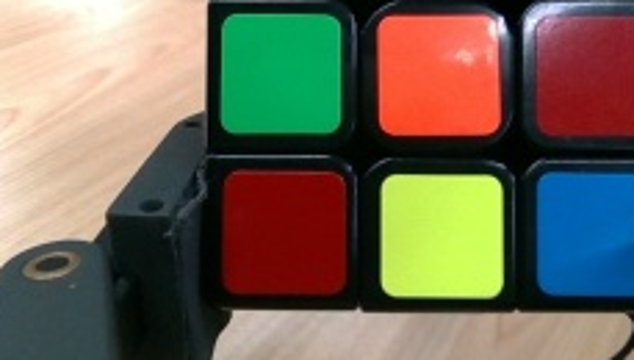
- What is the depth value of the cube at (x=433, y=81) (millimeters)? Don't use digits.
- eighty-two millimetres
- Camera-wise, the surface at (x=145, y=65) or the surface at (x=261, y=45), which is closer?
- the surface at (x=261, y=45)
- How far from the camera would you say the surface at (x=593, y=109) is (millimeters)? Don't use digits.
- seventy-nine millimetres
